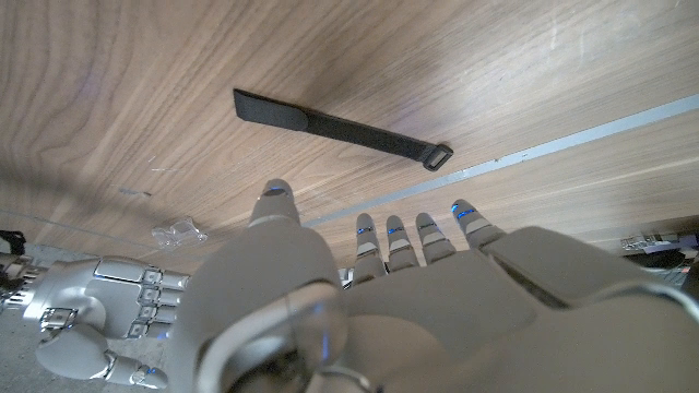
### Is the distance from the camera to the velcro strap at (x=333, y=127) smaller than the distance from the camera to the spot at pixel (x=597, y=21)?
no

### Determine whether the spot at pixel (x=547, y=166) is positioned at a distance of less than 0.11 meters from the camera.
no

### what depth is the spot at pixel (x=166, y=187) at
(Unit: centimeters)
32.1 centimeters

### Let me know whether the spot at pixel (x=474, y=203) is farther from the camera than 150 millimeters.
yes

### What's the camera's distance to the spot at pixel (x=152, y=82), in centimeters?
18.7 centimeters

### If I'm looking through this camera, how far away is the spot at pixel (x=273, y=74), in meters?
0.177 meters

